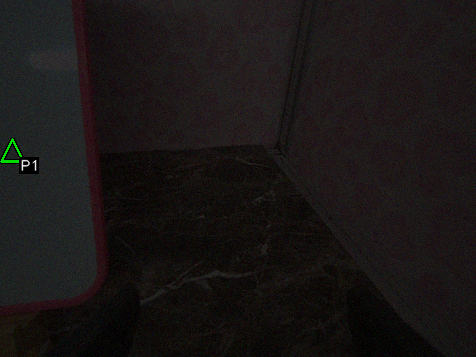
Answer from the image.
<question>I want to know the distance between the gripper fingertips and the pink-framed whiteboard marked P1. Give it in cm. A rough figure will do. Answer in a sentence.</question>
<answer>It's 16 cm.</answer>
